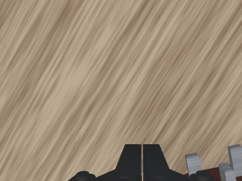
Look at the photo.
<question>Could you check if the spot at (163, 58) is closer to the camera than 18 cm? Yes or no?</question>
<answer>yes</answer>
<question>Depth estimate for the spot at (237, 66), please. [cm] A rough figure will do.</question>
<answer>Somewhere near 12 cm.</answer>
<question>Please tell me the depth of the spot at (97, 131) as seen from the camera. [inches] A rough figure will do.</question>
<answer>Its depth is about 5 in.</answer>
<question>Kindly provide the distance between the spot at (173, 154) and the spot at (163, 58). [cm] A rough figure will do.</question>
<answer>Somewhere around 5 cm.</answer>
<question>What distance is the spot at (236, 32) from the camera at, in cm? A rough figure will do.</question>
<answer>The spot at (236, 32) sits about 11 cm away.</answer>
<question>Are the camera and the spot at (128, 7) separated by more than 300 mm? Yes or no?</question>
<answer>no</answer>
